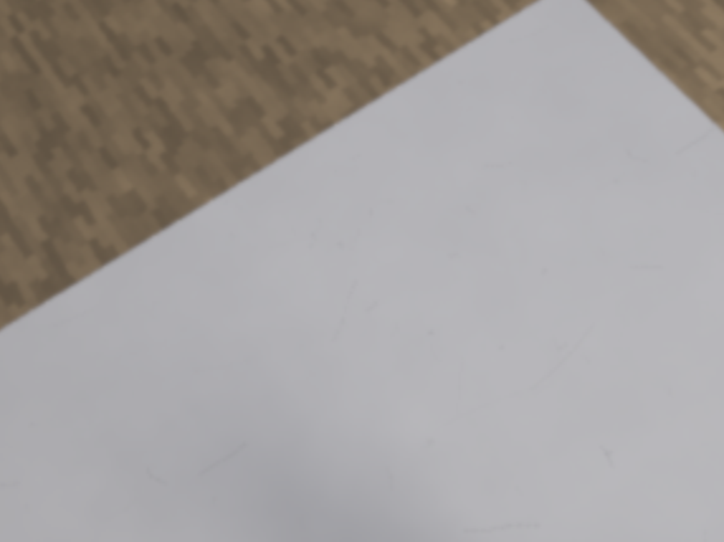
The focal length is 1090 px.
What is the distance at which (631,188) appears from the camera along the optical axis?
1.900 feet

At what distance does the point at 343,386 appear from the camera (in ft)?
1.798

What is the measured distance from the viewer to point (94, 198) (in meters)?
1.428

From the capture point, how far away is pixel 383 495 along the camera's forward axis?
1.702 ft
